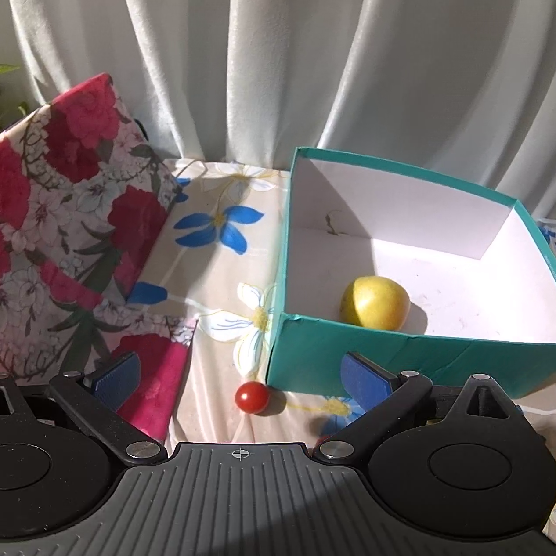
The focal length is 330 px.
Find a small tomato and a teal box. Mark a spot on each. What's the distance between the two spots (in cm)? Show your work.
Small tomato: pixel (252, 397), depth ≈ 23.7 cm
Teal box: pixel (414, 352), depth ≈ 18.1 cm
Offset in the image plane ≈ 10.9 cm
Depth offset = 23.7 - 18.1 = 5.6 cm
Straight-line distance = √(offset in the image plane² + depth offset²) = √(10.9² + 5.6²) = 12.3 cm
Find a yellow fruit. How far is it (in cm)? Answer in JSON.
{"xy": [375, 301], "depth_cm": 25.6}
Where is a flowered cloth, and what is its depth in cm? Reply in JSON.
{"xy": [221, 266], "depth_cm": 34.8}
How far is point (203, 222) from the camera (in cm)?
39.4
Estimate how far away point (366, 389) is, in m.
0.111
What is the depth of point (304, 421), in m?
0.241
